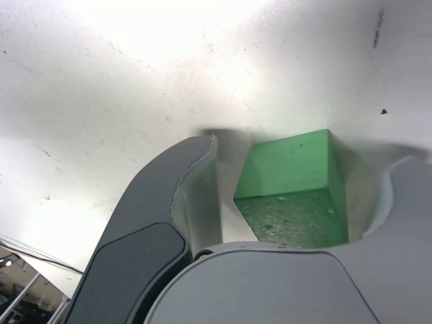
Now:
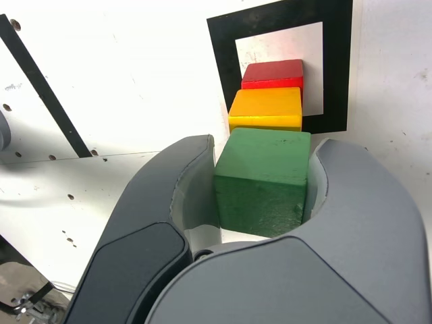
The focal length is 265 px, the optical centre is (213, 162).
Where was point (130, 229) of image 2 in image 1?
on the gripper
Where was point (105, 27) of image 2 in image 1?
out of view
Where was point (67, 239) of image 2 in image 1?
out of view
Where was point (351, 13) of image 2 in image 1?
out of view
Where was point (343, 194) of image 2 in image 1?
moved
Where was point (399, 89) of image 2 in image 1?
out of view
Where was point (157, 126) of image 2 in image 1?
out of view
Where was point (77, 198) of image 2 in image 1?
out of view
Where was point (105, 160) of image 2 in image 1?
out of view
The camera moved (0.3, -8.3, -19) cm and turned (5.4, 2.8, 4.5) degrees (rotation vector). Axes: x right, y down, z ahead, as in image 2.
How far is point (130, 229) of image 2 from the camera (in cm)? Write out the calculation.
Same point in image 1: it moves with the camera, so can't triangulate
Estimated depth ≈ 7.5 cm
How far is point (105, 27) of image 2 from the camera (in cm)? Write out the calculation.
Same point in image 1: out of view, so can't triangulate
Estimated depth ≈ 21.2 cm
